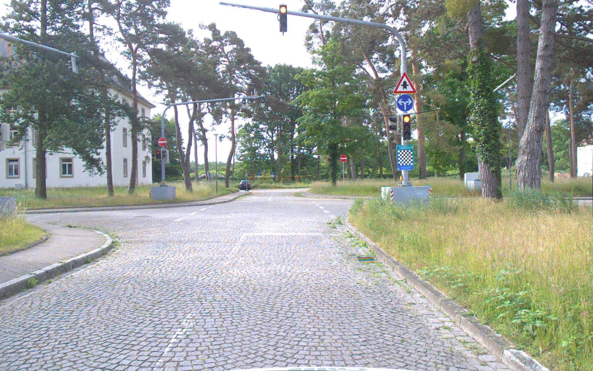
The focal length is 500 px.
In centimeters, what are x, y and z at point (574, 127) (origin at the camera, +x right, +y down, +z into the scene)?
(4048, -776, 7386)

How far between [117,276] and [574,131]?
277 feet

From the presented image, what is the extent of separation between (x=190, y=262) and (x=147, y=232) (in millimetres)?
7225

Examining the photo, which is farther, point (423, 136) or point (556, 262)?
point (423, 136)

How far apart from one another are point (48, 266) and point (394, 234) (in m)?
7.09

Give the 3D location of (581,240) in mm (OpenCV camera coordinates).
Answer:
(3323, 651, 5918)

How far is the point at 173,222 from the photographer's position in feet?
61.5

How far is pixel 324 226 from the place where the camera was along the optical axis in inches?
635

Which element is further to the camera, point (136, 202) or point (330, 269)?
point (136, 202)

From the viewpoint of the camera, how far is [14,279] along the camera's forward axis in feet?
25.5

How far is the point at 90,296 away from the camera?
6823mm

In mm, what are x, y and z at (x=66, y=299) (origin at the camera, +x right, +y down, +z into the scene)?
(-3186, 1511, 6757)

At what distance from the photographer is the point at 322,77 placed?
49016 millimetres

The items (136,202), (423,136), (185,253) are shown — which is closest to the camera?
(185,253)

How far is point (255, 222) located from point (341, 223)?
3098mm

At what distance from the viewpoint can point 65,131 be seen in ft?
91.7

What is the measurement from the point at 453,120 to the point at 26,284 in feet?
148

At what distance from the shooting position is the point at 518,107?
1764cm

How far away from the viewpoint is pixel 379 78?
47.6m

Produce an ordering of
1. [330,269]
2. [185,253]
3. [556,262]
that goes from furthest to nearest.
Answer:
[185,253]
[330,269]
[556,262]

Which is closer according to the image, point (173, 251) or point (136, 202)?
point (173, 251)

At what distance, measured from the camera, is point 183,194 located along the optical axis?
1570 inches

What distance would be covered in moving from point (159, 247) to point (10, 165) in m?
53.5
